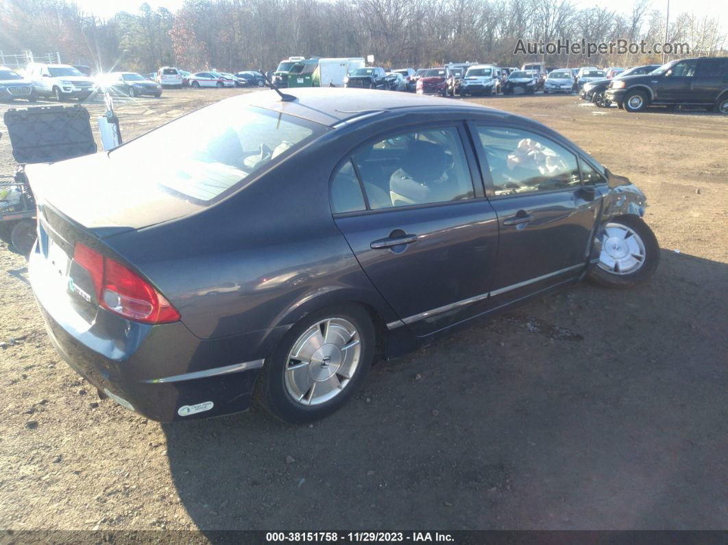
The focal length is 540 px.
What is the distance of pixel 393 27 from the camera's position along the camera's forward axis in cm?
6575

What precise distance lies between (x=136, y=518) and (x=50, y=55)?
6101 centimetres

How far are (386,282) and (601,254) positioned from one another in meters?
2.71

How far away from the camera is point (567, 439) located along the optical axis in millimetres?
2984

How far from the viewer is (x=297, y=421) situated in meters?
2.96

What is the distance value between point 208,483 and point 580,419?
208 cm

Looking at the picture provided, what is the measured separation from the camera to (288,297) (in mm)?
2613

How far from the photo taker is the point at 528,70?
132 ft

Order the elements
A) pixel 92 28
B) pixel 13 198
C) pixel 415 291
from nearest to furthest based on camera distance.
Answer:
pixel 415 291
pixel 13 198
pixel 92 28

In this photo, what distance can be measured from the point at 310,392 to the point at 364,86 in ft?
104

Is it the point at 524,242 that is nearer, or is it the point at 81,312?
the point at 81,312

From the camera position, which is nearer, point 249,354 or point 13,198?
point 249,354

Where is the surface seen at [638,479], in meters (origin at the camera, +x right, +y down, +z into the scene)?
(1.38, 1.04, 2.72)

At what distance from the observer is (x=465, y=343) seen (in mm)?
3947

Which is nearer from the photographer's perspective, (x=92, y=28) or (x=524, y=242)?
(x=524, y=242)

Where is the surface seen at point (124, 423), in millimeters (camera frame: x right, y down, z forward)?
(-1338, 843, 3027)

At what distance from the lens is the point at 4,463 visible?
2.71 meters

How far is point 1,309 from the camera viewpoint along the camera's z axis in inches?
167

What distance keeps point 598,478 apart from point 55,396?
10.1ft

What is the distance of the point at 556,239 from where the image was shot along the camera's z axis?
3.97 metres

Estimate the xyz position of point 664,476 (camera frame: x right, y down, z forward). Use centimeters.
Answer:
(152, 103, 274)

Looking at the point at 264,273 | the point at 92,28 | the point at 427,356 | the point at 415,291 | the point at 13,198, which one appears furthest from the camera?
the point at 92,28

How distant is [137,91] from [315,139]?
114 feet
